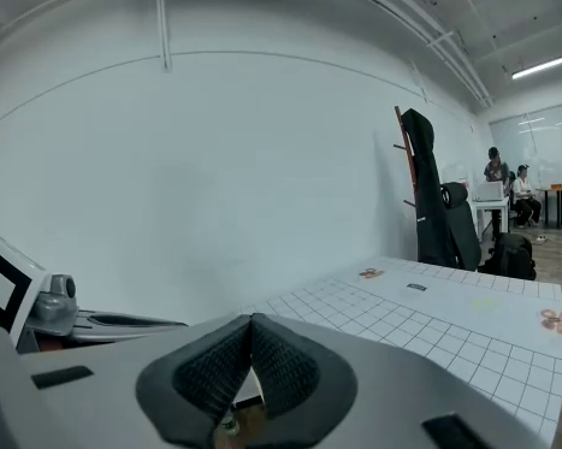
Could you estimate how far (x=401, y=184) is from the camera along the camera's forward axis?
4.289 ft

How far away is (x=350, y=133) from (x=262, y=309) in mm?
1169

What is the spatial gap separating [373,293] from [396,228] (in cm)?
75.1

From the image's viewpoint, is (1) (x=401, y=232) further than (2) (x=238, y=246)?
Yes

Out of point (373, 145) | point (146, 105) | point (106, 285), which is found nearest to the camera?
point (106, 285)

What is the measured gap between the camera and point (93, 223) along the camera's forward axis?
559 mm

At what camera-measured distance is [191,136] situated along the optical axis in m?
0.736

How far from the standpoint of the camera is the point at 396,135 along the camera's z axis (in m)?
1.319

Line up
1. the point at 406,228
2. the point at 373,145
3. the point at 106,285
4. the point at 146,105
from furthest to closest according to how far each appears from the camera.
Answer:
1. the point at 406,228
2. the point at 373,145
3. the point at 146,105
4. the point at 106,285

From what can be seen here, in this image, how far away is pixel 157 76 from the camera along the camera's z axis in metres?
0.647

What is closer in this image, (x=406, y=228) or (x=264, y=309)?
(x=264, y=309)

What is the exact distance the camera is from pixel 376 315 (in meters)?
0.583

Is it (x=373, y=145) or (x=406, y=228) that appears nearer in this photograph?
(x=373, y=145)

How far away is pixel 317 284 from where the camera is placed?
3.053ft

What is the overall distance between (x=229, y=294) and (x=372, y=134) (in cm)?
139.3

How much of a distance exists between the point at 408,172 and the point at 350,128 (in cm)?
68.0

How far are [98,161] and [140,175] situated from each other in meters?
0.234

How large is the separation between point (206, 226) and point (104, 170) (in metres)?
0.558

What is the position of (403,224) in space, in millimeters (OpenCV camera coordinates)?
(958, 1, 1310)

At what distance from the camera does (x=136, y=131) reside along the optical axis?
24.82 inches

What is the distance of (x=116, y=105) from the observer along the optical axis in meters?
0.575

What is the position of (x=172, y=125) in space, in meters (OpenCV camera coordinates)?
(-0.496, -0.470, 0.698)

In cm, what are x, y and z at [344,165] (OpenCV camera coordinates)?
(39.5, -35.8, 107.4)
